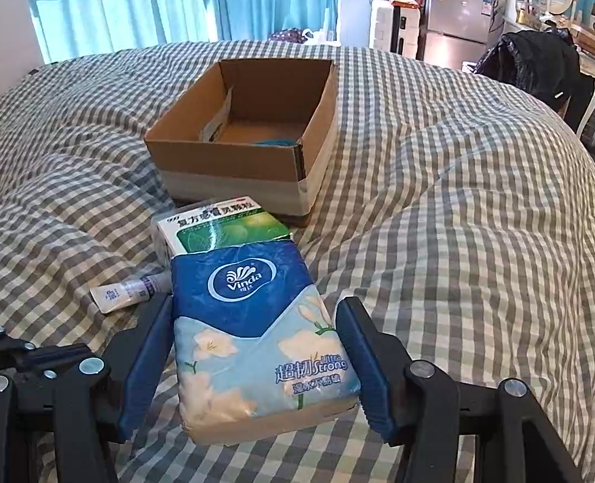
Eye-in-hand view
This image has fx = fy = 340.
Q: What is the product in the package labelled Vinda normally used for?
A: Wiping hands, face or surfaces
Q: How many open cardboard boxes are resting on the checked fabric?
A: There is one open cardboard box on the checked fabric.
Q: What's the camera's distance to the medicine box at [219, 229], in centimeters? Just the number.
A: 27
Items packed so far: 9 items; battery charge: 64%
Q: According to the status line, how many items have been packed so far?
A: 9 items
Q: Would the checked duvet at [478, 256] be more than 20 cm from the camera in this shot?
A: yes
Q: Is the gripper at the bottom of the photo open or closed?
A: The gripper is open, with its fingers spread apart.
